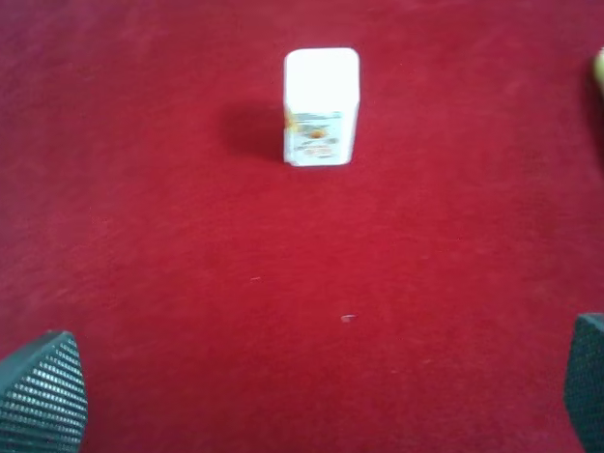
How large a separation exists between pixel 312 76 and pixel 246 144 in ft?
0.297

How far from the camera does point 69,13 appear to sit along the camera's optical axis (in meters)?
0.483

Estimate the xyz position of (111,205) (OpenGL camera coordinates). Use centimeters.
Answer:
(-13.1, 1.5, -41.0)

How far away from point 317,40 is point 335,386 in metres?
0.269

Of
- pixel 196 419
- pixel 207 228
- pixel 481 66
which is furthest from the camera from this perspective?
pixel 481 66

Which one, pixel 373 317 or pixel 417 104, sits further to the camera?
pixel 417 104

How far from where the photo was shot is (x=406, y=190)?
412 mm

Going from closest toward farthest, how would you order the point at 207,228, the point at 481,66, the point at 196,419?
the point at 196,419
the point at 207,228
the point at 481,66

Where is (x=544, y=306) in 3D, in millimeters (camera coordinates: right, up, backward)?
(154, -51, -375)

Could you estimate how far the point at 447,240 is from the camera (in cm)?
39.6

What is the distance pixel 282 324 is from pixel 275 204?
86 mm

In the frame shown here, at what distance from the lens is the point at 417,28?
0.472 meters

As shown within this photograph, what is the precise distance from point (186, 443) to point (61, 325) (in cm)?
11.0

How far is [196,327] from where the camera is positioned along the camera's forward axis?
14.66 inches

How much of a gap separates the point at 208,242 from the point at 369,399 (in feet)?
0.478

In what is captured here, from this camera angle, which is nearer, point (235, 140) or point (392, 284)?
point (392, 284)

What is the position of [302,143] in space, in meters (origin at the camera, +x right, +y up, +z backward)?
(0.000, 0.055, -0.390)

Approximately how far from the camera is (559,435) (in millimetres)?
342

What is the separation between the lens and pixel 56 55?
46.5 centimetres

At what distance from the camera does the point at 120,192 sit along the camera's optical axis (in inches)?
16.32

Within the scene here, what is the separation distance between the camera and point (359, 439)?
342 millimetres

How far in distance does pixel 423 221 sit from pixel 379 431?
0.140m

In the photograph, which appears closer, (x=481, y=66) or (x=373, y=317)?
(x=373, y=317)
